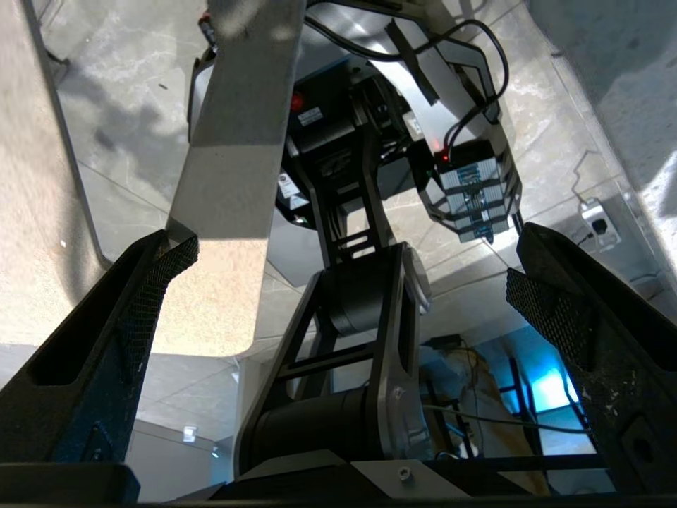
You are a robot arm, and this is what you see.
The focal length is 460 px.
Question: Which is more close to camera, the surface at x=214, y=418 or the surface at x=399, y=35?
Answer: the surface at x=399, y=35

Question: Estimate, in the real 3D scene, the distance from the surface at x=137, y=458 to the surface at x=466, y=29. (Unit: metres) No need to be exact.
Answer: 2.5 metres

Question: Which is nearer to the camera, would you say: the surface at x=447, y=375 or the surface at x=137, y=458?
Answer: the surface at x=447, y=375

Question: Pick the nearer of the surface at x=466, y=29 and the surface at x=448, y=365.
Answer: the surface at x=466, y=29

